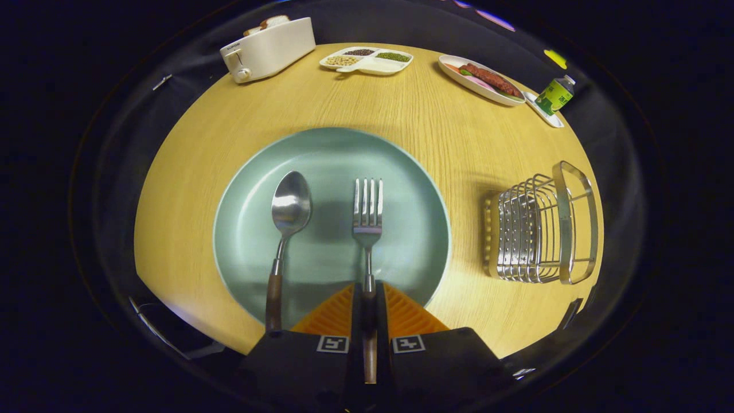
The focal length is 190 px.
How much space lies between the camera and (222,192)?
0.166 metres

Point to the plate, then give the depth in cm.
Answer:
(413,172), 15.7 cm

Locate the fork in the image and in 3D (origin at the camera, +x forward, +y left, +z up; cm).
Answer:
(367, 215), at (15.8, 0.3, -0.2)

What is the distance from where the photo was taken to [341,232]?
0.156 meters

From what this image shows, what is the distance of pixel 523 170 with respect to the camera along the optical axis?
0.609ft

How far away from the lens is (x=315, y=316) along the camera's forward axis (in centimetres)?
9.0

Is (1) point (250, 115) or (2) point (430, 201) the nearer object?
(2) point (430, 201)

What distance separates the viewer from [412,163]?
0.153 m

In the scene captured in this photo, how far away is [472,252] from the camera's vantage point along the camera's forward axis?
15.8cm

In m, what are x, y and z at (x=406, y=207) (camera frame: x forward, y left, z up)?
(0.160, -0.030, 0.006)

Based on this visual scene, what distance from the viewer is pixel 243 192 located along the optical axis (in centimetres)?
15.0

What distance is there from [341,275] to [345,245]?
0.093ft

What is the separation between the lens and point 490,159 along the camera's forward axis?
189 mm

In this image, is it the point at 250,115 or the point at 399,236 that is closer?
the point at 399,236

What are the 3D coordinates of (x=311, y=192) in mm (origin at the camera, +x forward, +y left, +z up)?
(164, 55, 23)

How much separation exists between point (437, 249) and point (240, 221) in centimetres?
17.9

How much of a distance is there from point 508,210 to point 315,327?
18.0cm

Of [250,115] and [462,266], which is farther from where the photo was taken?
[250,115]

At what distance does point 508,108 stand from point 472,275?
1.162 ft
